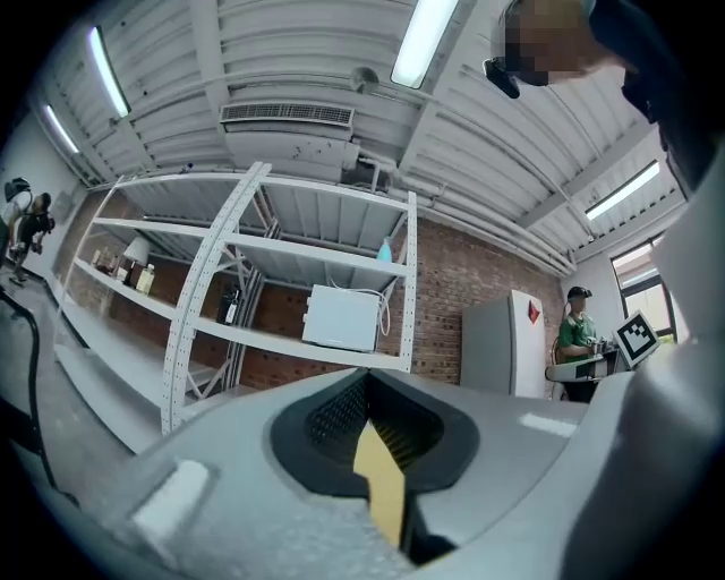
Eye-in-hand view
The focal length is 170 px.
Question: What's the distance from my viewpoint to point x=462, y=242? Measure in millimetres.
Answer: Depth: 1807 millimetres.

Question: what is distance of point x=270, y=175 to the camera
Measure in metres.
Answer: About 1.408 metres.

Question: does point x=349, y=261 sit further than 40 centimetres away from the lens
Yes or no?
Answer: yes

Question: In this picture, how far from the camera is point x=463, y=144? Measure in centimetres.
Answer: Estimated at 119.0 centimetres.

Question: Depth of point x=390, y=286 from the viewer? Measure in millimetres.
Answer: 984 millimetres, roughly.

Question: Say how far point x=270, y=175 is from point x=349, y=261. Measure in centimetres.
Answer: ~148.9 centimetres

